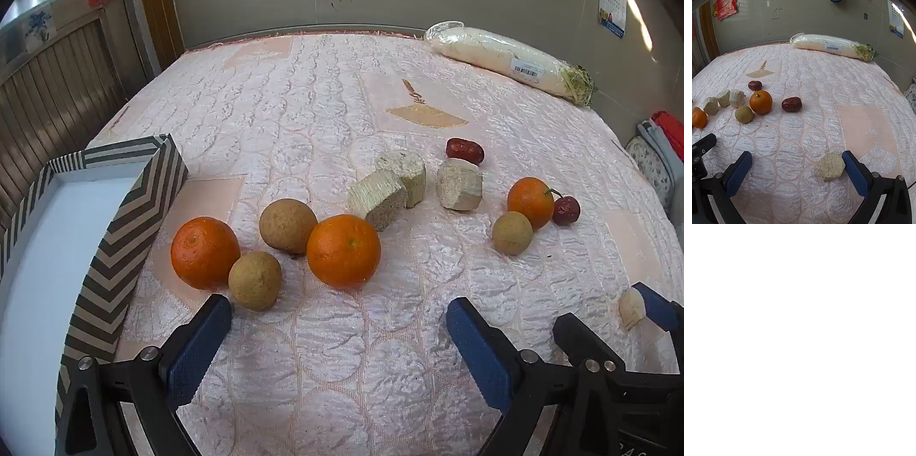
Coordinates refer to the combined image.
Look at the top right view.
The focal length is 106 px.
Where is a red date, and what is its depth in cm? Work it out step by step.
Pixel: (792, 104)
Edge pixels: (781, 105), (802, 103)
Apparent size = √((802 - 781)² + (105 - 103)²) = 21 px
Actual size ≈ 2.8 cm
Distance from the camera = focal length × actual size / apparent size = 106 × 2.8 / 21 = 14.1 cm
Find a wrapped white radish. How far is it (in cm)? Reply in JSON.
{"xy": [832, 46], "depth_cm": 27.4}
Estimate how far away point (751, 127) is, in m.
0.14
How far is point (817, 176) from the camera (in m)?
0.10
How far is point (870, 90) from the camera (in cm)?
18.4
